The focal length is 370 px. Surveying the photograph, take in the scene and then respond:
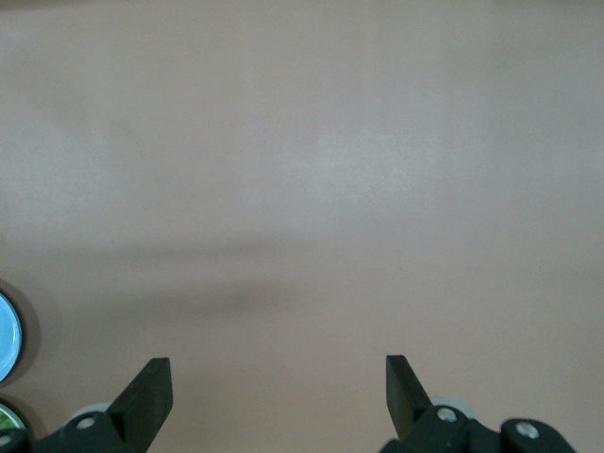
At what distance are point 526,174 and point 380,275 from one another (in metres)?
0.293

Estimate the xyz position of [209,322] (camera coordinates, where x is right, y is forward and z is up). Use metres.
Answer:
(-0.159, 0.616, -0.159)

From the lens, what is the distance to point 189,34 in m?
0.579

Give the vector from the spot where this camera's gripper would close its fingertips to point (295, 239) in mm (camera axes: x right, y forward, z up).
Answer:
(-3, 442, 41)

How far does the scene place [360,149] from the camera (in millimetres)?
596

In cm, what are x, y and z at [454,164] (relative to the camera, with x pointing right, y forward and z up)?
(24.7, 59.9, 10.4)

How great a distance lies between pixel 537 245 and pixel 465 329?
0.610 ft

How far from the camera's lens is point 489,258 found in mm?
611

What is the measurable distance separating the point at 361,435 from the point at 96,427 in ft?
2.085

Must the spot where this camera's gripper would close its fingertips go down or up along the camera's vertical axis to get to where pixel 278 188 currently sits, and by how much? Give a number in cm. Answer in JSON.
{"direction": "up", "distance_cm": 12.5}

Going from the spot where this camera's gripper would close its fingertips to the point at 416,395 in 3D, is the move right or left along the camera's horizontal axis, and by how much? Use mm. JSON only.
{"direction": "right", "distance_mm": 47}

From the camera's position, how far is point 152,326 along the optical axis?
2.020 feet

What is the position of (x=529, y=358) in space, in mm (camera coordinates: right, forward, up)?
(390, 626, -225)

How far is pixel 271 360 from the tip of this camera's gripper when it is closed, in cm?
49.0

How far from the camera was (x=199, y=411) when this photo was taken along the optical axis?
2.061ft

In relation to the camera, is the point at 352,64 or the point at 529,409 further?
the point at 529,409

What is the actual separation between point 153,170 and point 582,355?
795 millimetres

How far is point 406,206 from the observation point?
0.604 m

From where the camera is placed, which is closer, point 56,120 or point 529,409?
point 56,120

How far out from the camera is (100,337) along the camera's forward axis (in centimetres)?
61.7

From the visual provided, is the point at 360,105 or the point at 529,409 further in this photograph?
the point at 529,409

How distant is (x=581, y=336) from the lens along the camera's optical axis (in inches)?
24.53

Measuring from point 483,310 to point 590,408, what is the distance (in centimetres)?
26.2

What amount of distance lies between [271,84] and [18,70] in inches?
15.99

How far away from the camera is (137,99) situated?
1.924ft
